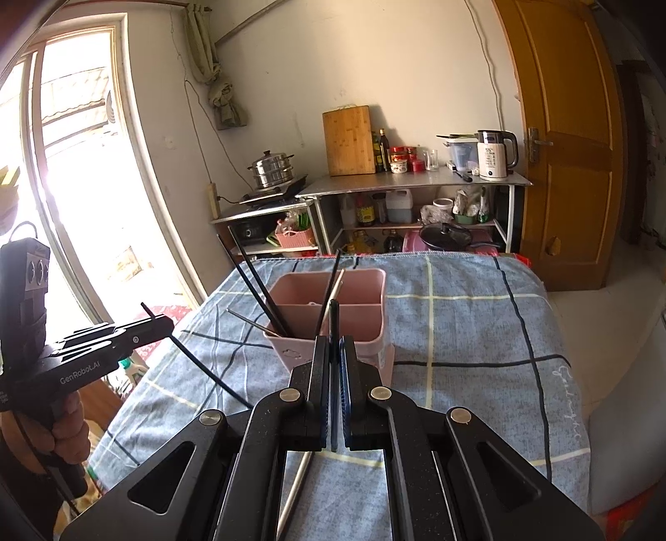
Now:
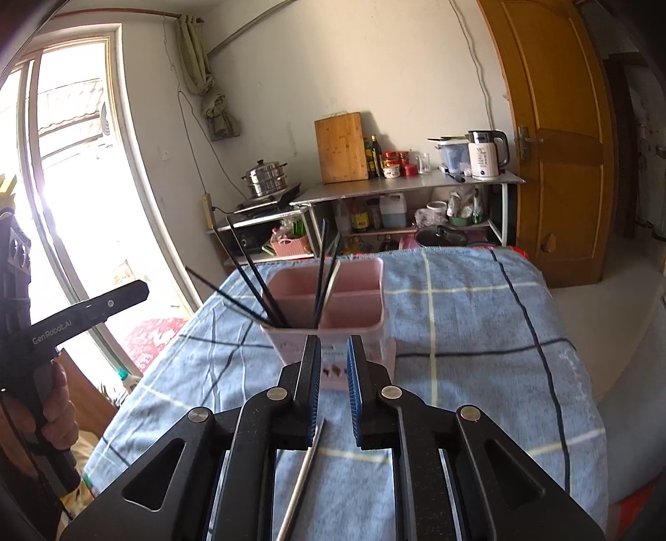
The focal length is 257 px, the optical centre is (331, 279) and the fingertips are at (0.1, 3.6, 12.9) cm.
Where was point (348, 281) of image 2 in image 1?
[350, 290]
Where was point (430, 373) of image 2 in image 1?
[426, 381]
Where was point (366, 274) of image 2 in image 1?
[369, 285]
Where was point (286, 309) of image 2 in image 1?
[288, 315]
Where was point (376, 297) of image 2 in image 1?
[377, 309]
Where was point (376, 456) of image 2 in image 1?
[369, 460]
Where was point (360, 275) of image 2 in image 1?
[363, 285]
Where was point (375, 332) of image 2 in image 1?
[374, 345]
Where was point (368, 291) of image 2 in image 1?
[370, 304]
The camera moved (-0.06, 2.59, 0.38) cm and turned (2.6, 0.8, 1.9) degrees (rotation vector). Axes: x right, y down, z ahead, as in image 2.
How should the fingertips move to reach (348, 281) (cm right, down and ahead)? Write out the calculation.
In image 1: (350, 290)
Lens distortion: small
With the camera's turn undone = (350, 290) rotated by (-2.6, -0.8, -1.9) degrees = (347, 301)
Disparity in y = 301 − 281 = 20 px
Pixels from centre = 301 − 279 = 22 px
Depth = (focal length × move down − pixels from centre × move ahead) ÷ disparity = (257 × 2.59 − 22 × 0.38) ÷ 20 = (665.63 − 8.36) ÷ 20 = 657.27 ÷ 20 = 32.9 cm
Right of the camera = (x − centre x) × depth ÷ focal length = (348 − 331) × 32.9 ÷ 257 = 2.2 cm
Down from the camera = (y − centre y) × depth ÷ focal length = (281 − 279) × 32.9 ÷ 257 = 0.3 cm
From the fingertips = (right, down, depth) − fingertips = (2.2, 0.3, 32.9) − (0.1, 3.6, 12.9) = (2.1, -3.3, 20.0) cm
Is that point where the fingertips would close? no
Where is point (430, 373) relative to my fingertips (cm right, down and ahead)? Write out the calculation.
In image 1: (426, 381)
Lens distortion: too large to triangulate
Depth ≈ 30.1 cm
Right of the camera ≈ 13.0 cm
Down from the camera ≈ 12.3 cm
From the fingertips = (right, down, depth) − fingertips = (13.0, 12.3, 30.1) − (0.1, 3.6, 12.9) = (12.9, 8.7, 17.2) cm
Is that point where the fingertips would close? no
